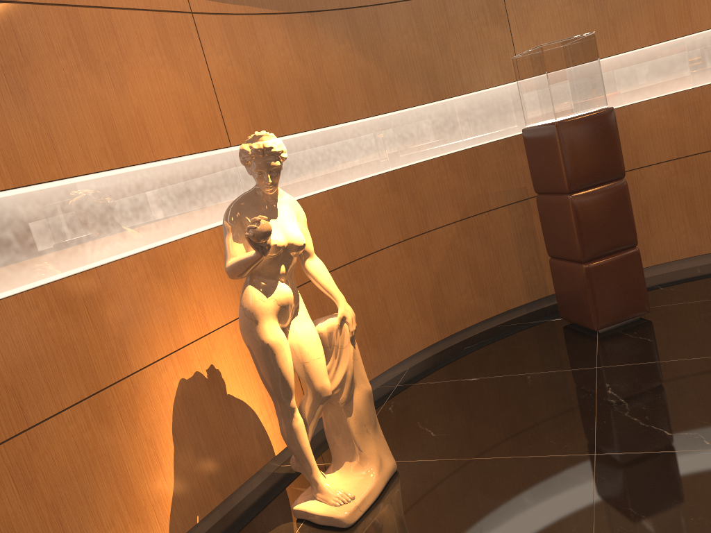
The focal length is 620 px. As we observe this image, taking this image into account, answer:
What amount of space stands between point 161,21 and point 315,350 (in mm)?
1878

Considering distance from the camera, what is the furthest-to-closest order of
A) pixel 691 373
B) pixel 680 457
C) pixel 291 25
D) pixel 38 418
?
pixel 291 25, pixel 691 373, pixel 680 457, pixel 38 418

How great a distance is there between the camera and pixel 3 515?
90.8 inches

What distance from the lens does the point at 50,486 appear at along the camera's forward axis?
246 centimetres

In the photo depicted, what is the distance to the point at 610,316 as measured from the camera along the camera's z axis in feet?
14.0

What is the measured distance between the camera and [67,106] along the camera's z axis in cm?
271

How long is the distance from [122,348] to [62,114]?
106 cm

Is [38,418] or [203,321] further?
[203,321]

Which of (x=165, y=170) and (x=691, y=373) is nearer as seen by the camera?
(x=165, y=170)

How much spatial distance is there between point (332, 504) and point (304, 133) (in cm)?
227

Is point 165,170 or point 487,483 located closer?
point 487,483

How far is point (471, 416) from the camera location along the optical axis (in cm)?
361

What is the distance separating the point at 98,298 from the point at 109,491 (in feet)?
2.75

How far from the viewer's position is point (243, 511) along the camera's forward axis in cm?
322

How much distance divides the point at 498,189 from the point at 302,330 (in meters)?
2.58

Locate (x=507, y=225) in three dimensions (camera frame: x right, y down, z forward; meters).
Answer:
(1.22, -0.33, 4.93)

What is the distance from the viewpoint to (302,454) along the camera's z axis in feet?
9.65

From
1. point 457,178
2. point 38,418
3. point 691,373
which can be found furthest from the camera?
point 457,178

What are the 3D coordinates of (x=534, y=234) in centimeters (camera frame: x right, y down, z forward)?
(146, -26, 501)

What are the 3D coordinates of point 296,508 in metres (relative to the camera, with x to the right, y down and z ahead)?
(-0.28, 1.17, 2.99)

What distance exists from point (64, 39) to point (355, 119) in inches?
79.1

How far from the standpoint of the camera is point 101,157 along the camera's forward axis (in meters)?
2.82

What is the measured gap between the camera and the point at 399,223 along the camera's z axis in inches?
177
